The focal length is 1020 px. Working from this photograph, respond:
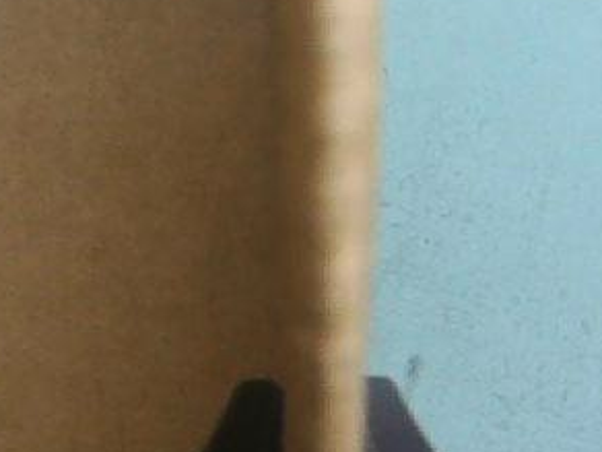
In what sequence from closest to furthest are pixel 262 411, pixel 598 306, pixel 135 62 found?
pixel 262 411 < pixel 135 62 < pixel 598 306

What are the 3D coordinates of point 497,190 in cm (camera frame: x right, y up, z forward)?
(9.4, 1.7, 48.4)

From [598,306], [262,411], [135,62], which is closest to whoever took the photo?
[262,411]

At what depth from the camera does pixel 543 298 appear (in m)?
0.47

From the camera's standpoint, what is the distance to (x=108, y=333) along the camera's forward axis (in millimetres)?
169

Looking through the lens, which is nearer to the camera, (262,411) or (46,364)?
(262,411)

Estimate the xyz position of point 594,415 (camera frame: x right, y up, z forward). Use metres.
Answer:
(0.129, -0.083, 0.452)

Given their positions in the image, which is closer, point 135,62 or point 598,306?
point 135,62

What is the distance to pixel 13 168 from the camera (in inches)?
6.40

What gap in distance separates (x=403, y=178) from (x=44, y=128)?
1.089 ft

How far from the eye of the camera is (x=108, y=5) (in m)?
0.16

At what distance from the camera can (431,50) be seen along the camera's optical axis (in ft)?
1.66

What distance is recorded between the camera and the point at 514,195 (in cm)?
48.4

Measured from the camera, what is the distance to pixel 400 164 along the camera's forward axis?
48.4 cm

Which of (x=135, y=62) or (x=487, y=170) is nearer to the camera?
(x=135, y=62)

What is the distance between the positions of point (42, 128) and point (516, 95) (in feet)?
1.23

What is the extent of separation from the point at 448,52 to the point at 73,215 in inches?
14.53

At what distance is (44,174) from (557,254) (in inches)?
13.88

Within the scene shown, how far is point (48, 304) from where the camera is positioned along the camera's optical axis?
16.8cm

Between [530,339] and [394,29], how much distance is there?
16.6cm

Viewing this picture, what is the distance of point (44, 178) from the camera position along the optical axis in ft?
0.54

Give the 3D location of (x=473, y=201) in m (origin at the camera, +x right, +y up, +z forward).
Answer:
(0.081, 0.012, 0.481)

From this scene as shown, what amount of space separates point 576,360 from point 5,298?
1.122ft
